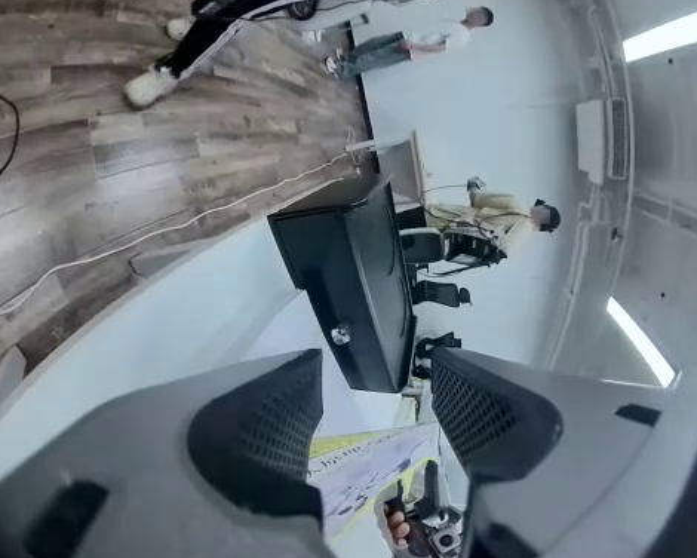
Between point (531, 82) and point (275, 150), the one lying at greater depth is point (531, 82).
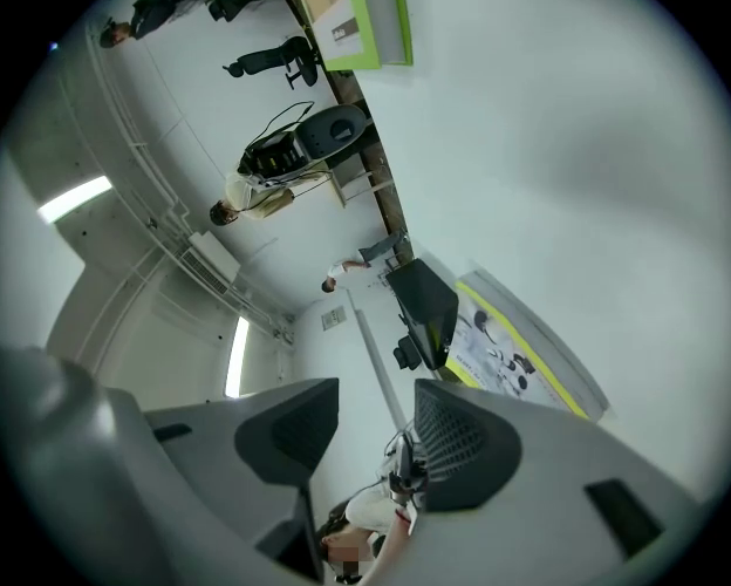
Between point (234, 277) and point (401, 418), the one lying at greater depth is point (234, 277).
